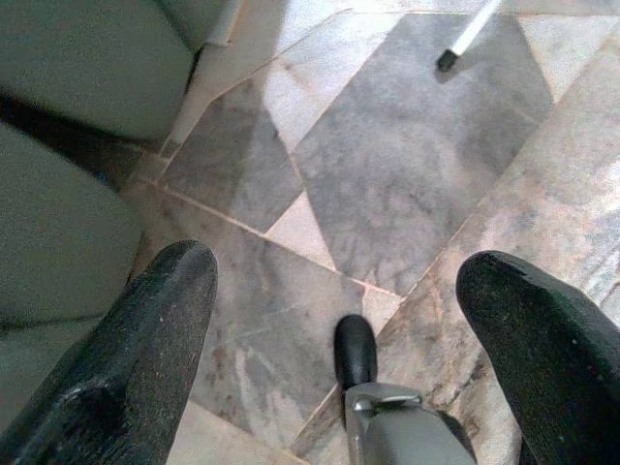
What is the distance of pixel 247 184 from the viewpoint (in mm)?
709

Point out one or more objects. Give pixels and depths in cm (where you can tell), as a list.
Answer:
- green sofa (58, 208)
- white table leg (464, 38): 66.4 cm
- marble floor (407, 174): 68.9 cm

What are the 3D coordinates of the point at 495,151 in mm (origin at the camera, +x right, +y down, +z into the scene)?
(321, -141, 683)

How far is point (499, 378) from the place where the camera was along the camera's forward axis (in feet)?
0.291

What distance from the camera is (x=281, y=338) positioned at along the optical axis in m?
0.676

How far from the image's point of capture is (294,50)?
28.79 inches

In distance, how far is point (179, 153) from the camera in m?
0.728

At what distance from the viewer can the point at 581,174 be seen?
67.0cm

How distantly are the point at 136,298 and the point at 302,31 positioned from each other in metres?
0.768

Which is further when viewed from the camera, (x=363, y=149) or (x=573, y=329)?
(x=363, y=149)

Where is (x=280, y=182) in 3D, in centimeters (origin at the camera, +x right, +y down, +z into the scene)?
(-5.5, -8.9, 70.4)

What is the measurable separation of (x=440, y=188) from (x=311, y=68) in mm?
321

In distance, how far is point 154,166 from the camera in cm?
73.0

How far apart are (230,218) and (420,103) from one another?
15.67 inches

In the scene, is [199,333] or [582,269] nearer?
[199,333]

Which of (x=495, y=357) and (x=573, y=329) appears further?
(x=495, y=357)

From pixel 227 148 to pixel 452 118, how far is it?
408mm

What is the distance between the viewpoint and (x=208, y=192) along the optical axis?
0.714 meters
